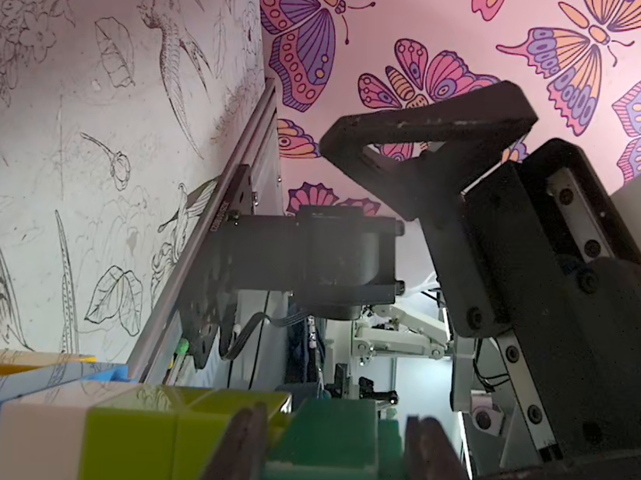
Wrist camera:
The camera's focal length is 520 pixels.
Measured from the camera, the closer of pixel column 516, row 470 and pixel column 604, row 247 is pixel column 516, row 470.
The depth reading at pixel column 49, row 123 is 9 in.
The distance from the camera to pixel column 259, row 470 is 3 in.
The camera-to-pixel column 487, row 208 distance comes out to 8 in.
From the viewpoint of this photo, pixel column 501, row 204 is 8 in away.
